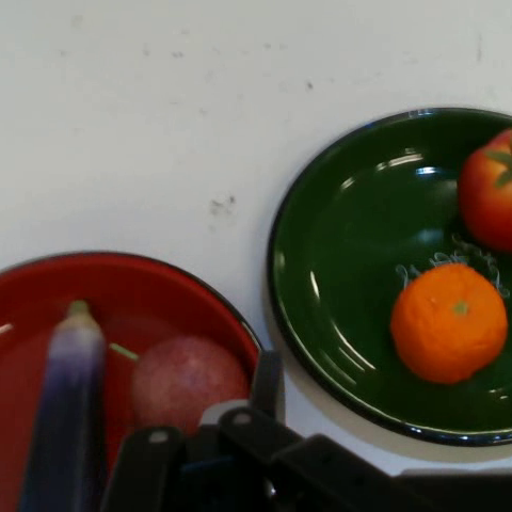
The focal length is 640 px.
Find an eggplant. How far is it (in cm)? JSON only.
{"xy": [64, 480], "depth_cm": 32.7}
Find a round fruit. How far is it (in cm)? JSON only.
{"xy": [448, 322], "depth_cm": 34.3}
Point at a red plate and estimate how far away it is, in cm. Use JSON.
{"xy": [145, 301], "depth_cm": 40.0}
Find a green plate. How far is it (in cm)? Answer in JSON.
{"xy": [365, 218], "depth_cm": 43.1}
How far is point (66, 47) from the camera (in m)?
0.530
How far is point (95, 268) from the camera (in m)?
0.395
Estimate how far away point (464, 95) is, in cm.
47.9
